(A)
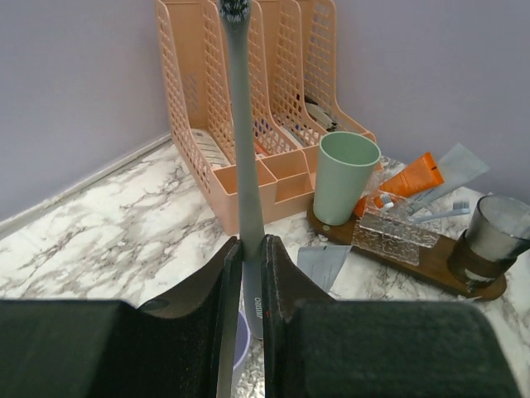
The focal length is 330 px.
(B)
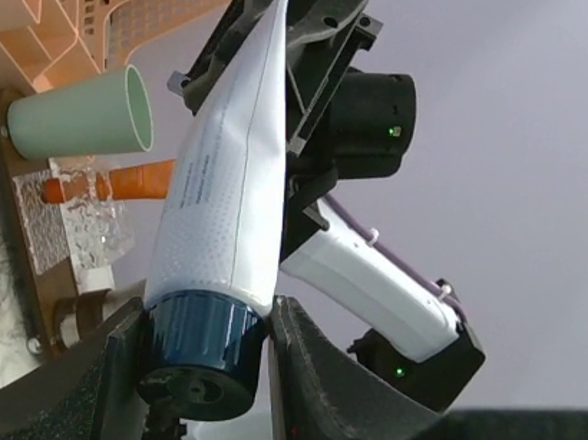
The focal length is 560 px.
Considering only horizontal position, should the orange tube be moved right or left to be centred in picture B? Right.
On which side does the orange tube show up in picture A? Right.
